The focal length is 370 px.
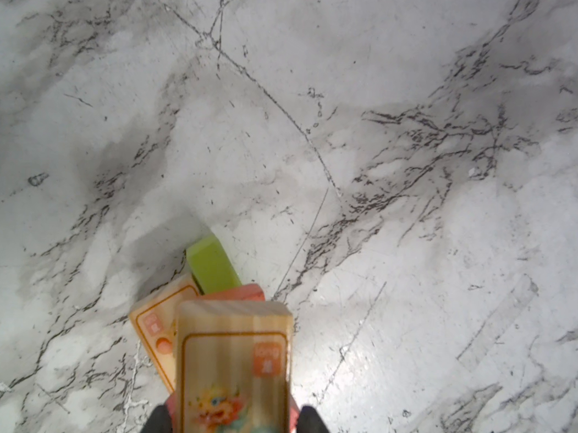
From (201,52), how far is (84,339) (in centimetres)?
13.7

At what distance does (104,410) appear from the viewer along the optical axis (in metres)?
0.162

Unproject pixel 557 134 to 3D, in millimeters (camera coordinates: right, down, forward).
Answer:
(140, -41, 223)

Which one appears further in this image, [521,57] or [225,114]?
[521,57]

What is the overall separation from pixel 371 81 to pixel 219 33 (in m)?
0.078

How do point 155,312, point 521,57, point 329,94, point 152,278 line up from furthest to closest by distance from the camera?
1. point 521,57
2. point 329,94
3. point 152,278
4. point 155,312

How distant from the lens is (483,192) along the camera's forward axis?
8.35 inches

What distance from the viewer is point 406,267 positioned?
202 mm

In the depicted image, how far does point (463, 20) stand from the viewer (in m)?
0.204

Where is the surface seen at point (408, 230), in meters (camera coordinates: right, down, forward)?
(0.059, 0.007, 0.201)

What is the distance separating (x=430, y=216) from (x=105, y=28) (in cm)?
18.0

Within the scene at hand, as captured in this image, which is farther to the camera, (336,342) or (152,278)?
(336,342)

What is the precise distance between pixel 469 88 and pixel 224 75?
0.127 metres

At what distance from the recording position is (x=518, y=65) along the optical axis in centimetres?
21.4

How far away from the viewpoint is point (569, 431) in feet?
0.768

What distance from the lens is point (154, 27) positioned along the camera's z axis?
0.162m

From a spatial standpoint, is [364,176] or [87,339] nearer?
[87,339]

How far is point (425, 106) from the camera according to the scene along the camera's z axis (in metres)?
0.201

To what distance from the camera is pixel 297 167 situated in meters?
0.183

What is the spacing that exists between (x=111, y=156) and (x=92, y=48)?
1.82 inches

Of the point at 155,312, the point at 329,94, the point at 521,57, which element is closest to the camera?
the point at 155,312

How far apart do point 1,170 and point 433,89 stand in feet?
0.690

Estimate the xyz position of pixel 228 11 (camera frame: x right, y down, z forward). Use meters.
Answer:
(-0.029, -0.090, 0.171)
